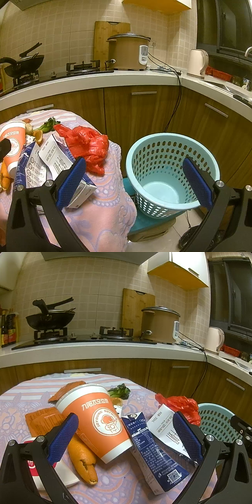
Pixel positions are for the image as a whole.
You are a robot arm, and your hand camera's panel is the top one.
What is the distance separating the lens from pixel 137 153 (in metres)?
0.351

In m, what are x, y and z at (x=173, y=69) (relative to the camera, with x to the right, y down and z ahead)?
(0.448, -0.557, 0.996)

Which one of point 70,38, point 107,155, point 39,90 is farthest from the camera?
point 70,38

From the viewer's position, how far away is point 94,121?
557 mm

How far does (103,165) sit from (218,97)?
52.7cm

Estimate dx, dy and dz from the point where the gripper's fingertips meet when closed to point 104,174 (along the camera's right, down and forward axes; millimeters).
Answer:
(-53, 54, 79)

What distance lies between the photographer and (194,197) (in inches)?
11.10

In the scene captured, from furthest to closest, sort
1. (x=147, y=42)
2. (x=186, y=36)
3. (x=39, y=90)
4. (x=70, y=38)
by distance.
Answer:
(x=186, y=36) > (x=70, y=38) > (x=147, y=42) > (x=39, y=90)

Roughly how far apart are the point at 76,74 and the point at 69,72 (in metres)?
0.145

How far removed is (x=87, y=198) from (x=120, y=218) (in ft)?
0.222

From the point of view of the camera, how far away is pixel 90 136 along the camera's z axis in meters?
0.219

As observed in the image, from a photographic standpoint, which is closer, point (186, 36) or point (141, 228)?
point (141, 228)

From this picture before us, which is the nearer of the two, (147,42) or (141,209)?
(141,209)

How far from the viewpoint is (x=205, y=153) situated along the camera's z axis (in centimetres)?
31.4

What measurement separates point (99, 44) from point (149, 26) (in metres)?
0.540

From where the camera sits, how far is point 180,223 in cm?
53.2

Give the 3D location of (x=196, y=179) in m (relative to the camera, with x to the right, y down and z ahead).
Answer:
(0.054, 0.042, 0.074)

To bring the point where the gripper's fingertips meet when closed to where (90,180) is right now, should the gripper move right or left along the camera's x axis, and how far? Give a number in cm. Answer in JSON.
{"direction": "left", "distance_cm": 6.7}

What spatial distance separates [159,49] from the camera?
1010mm

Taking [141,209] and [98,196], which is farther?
[141,209]

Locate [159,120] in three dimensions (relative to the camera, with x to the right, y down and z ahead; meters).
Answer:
(0.205, -0.035, 0.707)

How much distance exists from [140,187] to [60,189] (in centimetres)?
19.9

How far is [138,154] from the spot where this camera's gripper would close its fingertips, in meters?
0.238

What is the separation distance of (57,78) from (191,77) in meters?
0.794

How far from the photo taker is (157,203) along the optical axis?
0.193m

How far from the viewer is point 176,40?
859 millimetres

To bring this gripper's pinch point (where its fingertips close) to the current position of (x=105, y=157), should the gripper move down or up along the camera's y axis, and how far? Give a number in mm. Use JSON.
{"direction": "down", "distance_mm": 29}
